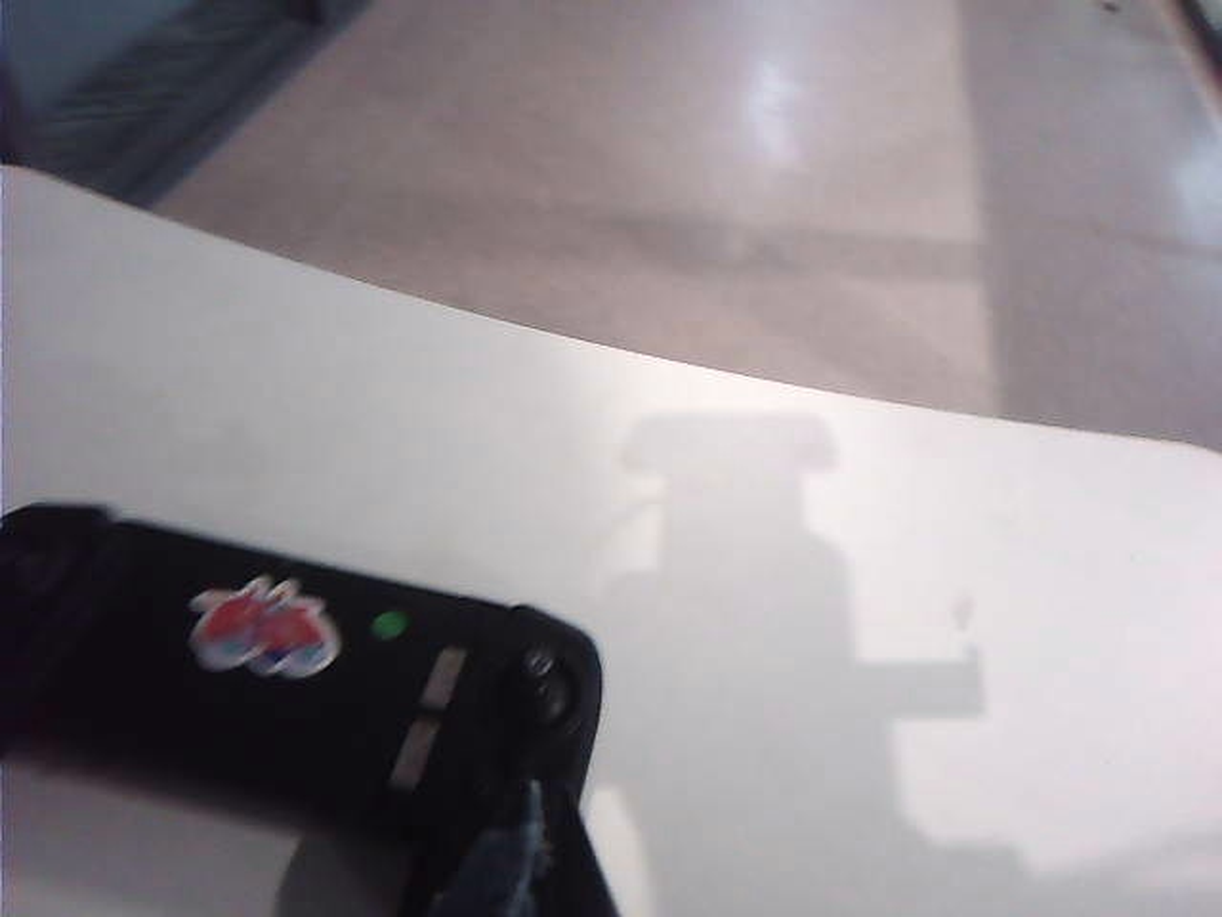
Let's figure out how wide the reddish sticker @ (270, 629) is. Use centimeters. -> 4.4 centimeters
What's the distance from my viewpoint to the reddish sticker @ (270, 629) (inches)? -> 11.1 inches
